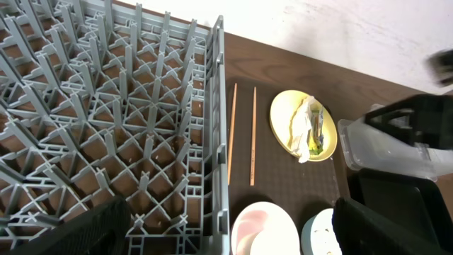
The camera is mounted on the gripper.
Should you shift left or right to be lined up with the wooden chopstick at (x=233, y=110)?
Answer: Right
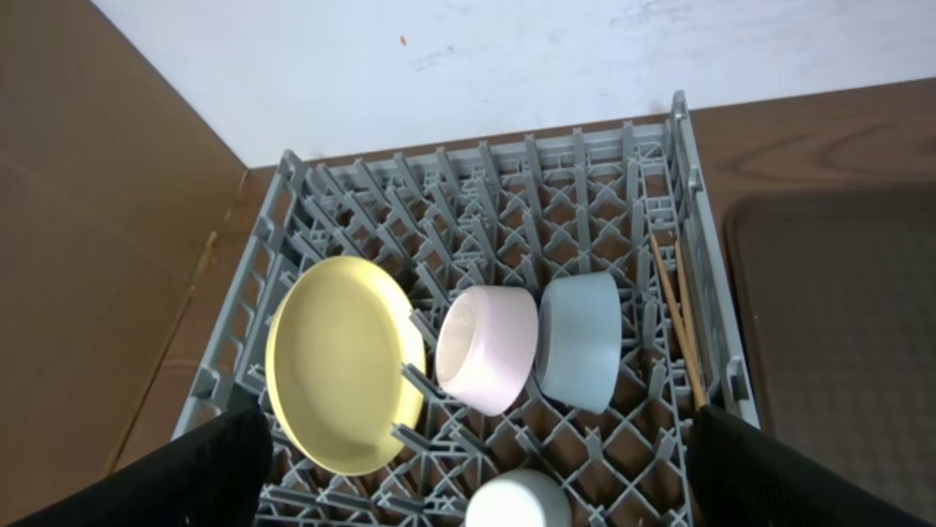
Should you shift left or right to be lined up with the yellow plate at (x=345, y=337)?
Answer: Left
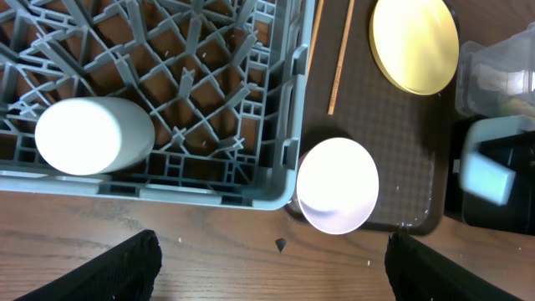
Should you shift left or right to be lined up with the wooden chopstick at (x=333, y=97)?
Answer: Right
